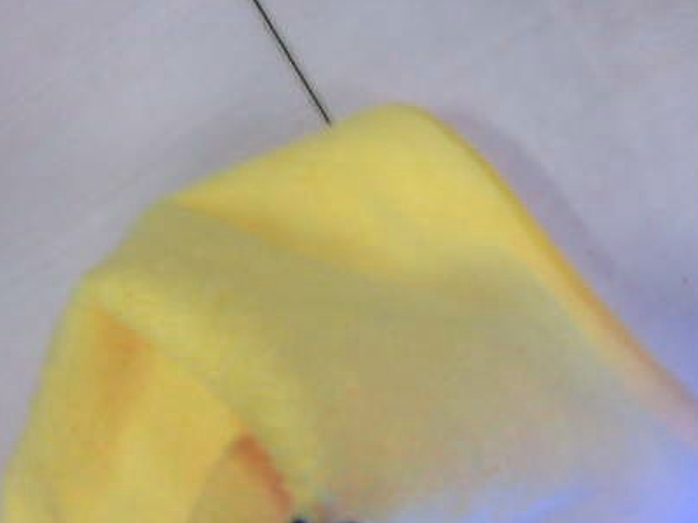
- depth of pixel 569,386 (cm): 24.6
- pixel 369,37 distance to camera (cm): 27.5
- camera range to pixel 342,243 (cm): 24.7
- pixel 369,37 → pixel 540,244 length (cm): 9.4
- depth reading for pixel 91,401 (cm): 24.7
- Euclidean distance pixel 91,401 to pixel 124,482 (cm): 2.6
- measured depth of pixel 96,147 (cm): 27.4
